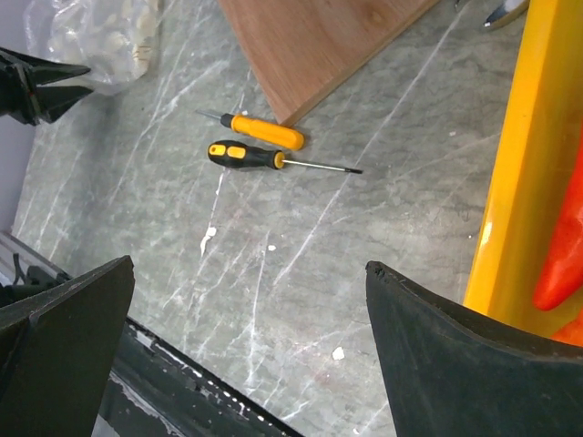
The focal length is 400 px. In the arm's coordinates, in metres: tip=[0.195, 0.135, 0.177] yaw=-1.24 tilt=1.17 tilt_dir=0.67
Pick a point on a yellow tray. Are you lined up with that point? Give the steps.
Yellow tray: at (575, 29)
Going straight down, the gripper lands at: (405, 277)
Offset right in the picture ≈ 0.111 m
Offset up in the picture ≈ 0.127 m
Picture right, in the arm's axes = (cos(yaw), sin(yaw)) = (cos(-1.24), sin(-1.24)) = (0.325, -0.946)
Picture up, in the arm's axes = (-sin(yaw), cos(yaw)) = (0.946, 0.325)
Move = offset right * picture right + offset up * picture up = 0.111 * (0.325, -0.946) + 0.127 * (0.946, 0.325) = (0.156, -0.064) m
New position = tip + move = (0.195, 0.135) + (0.156, -0.064) = (0.351, 0.071) m
Length of the move = sqrt(0.156^2 + (-0.064)^2) = 0.169 m
Lined up (within 0.02 m)? 0.169 >= 0.02, so no
